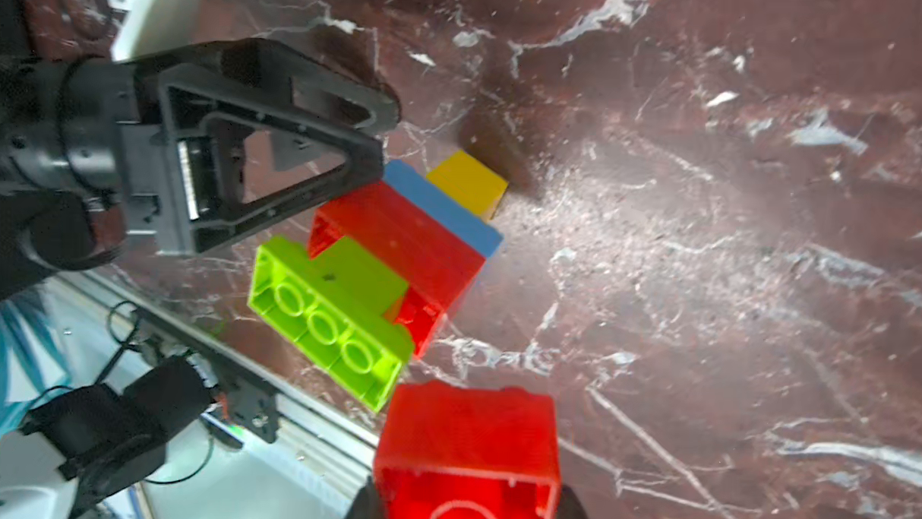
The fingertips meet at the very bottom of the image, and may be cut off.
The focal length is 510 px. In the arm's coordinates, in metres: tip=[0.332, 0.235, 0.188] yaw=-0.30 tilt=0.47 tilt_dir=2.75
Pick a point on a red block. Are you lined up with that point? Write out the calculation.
Red block: at (467, 462)
Where the gripper would land: (467, 509)
Gap right in the image ~ 0.001 m
Gap up in the image ~ 0.014 m
Image right, in the arm's axes = (cos(yaw), sin(yaw)) = (cos(-0.30), sin(-0.30)) = (0.955, -0.296)
Image up, in the arm's axes = (-sin(yaw), cos(yaw)) = (0.296, 0.955)
Move = gap right * image right + gap up * image up = 0.001 * (0.955, -0.296) + 0.014 * (0.296, 0.955) = (0.005, 0.013) m
Goal = tip + move = (0.332, 0.235) + (0.005, 0.013) = (0.337, 0.248) m
Length of the move = sqrt(0.005**2 + 0.013**2) = 0.014 m
Lined up (within 0.02 m)? 0.014 < 0.02, so yes
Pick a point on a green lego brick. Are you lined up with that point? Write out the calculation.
Green lego brick: at (325, 297)
Where the gripper would land: (467, 509)
Gap right in the image ~ -0.081 m
Gap up in the image ~ -0.010 m (measured parallel to the ground, though from here the point appears above the landing spot)
Image right, in the arm's axes = (cos(yaw), sin(yaw)) = (cos(-0.30), sin(-0.30)) = (0.955, -0.296)
Image up, in the arm's axes = (-sin(yaw), cos(yaw)) = (0.296, 0.955)
Move = gap right * image right + gap up * image up = -0.081 * (0.955, -0.296) + (-0.010) * (0.296, 0.955) = (-0.080, 0.014) m
Goal = tip + move = (0.332, 0.235) + (-0.080, 0.014) = (0.252, 0.249) m
Length of the move = sqrt((-0.080)**2 + 0.014**2) = 0.081 m
Lined up (within 0.02 m)? 0.081 >= 0.02, so no
